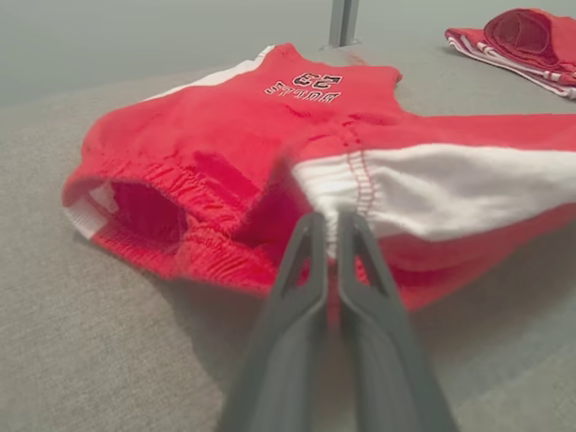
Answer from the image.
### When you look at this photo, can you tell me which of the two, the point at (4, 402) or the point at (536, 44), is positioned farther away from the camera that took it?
the point at (536, 44)

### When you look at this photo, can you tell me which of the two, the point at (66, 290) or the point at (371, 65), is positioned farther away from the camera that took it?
the point at (371, 65)

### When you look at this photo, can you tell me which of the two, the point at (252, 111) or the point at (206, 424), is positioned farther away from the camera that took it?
the point at (252, 111)

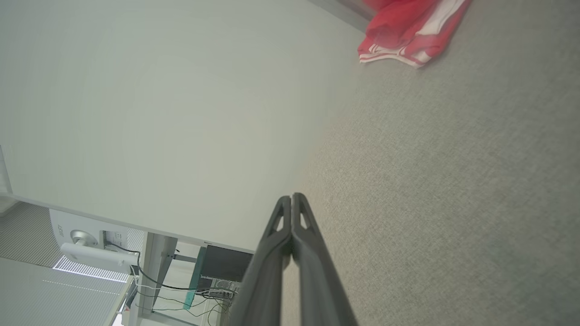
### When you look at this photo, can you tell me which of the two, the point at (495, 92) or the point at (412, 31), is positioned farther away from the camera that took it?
the point at (412, 31)

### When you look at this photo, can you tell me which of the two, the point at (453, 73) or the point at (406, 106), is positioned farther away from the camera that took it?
the point at (406, 106)

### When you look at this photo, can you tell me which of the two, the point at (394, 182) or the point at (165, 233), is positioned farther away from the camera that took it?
the point at (165, 233)

